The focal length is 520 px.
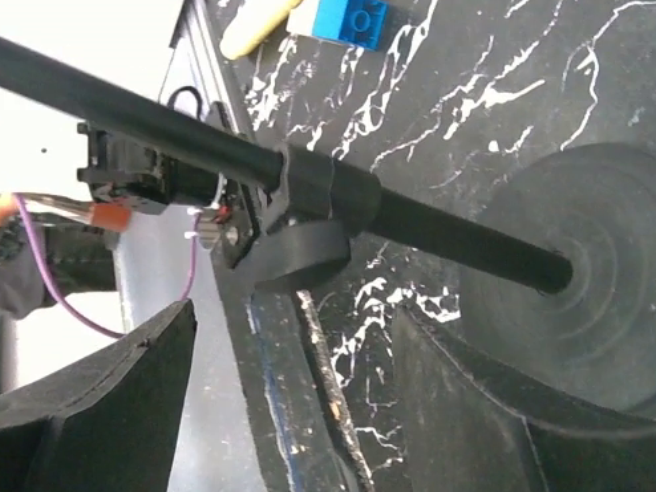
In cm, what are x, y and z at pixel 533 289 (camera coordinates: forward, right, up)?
(23.9, 9.2, -2.0)

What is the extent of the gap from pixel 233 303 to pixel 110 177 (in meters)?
0.177

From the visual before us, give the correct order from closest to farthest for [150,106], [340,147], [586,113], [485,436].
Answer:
[485,436] < [150,106] < [586,113] < [340,147]

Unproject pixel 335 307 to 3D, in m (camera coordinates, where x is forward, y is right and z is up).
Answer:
(0.391, 0.005, -0.046)

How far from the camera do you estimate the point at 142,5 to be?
0.692 m

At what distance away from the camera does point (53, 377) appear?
0.286 feet

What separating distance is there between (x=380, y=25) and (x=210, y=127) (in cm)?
25.2

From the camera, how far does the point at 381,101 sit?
0.354 m

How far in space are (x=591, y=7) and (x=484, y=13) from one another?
0.062m

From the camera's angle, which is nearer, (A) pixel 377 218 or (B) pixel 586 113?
(A) pixel 377 218

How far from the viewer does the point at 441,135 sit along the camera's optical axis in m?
0.307

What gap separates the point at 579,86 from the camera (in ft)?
0.783

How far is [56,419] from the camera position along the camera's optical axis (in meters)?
0.064

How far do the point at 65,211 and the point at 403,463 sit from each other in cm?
79.0

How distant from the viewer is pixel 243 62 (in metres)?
0.548

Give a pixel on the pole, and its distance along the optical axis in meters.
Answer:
(138, 118), 0.135 meters

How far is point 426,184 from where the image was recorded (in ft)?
1.037

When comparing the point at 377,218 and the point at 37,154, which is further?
the point at 37,154
